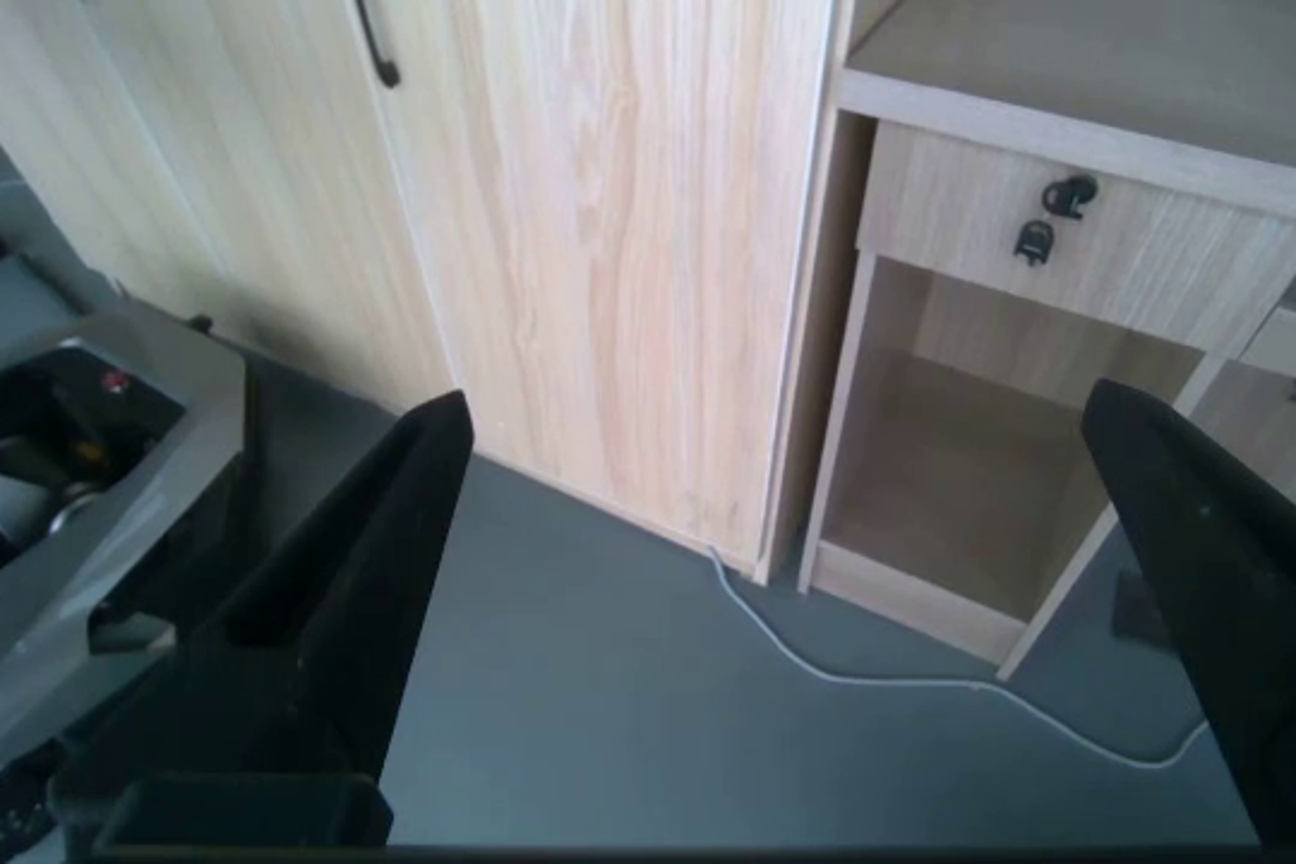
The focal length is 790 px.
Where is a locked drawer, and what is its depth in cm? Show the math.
Pixel: (1172, 265)
Edge pixels: (869, 186), (1280, 294)
Size in the image = sqrt((1280 - 869)^2 + (294 - 186)^2) = 425 px
Physical size: about 27.5 cm
Depth = focal length * physical size / size in the image = 790 * 27.5 / 425 = 51.1 cm
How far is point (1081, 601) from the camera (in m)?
1.01
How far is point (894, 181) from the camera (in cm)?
56.7
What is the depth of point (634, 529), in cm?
105.5
